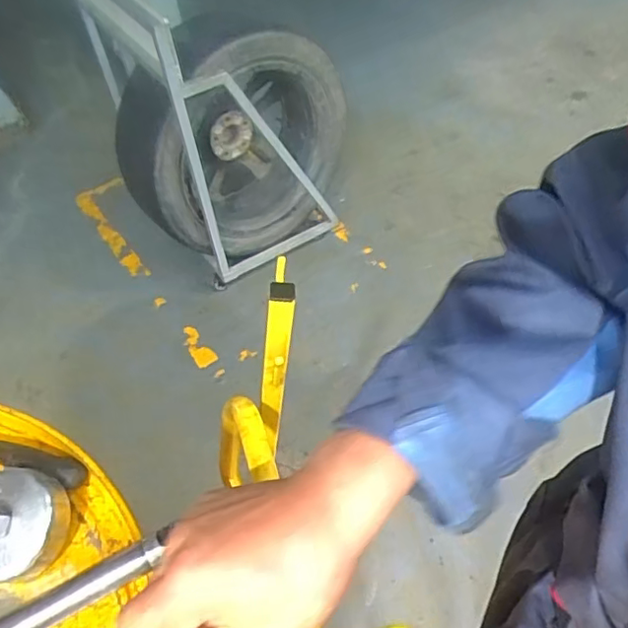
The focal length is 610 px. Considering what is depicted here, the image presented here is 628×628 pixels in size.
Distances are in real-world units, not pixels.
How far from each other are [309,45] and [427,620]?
138.3cm

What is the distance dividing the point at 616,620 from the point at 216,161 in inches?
63.73

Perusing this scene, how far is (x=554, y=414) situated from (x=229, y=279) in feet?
4.982

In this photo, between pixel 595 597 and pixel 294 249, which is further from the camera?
pixel 294 249

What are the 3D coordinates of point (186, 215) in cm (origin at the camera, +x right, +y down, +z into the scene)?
(-33.6, -26.0, 161.1)

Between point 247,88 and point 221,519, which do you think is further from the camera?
point 247,88

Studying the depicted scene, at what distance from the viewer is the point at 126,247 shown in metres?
1.941

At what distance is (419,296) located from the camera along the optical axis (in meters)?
1.750

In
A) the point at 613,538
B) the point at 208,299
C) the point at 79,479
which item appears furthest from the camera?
the point at 208,299

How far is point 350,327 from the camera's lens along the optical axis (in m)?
1.681

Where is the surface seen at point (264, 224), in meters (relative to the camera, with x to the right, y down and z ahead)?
(-0.143, -0.261, 1.769)

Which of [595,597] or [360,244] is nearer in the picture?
[595,597]

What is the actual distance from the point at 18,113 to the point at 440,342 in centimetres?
225.4

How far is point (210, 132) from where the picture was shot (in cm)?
162.5

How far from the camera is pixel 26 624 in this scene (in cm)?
38.3

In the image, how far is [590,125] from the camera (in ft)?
7.633

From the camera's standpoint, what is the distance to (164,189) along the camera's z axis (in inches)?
60.09

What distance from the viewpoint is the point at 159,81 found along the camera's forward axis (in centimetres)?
130.5

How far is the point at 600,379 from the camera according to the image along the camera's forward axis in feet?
1.005

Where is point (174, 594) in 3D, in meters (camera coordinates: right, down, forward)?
(-0.063, 0.127, 0.274)

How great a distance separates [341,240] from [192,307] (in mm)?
491

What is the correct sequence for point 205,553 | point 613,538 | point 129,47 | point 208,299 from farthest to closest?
point 208,299
point 129,47
point 205,553
point 613,538

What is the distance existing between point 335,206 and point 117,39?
30.01 inches
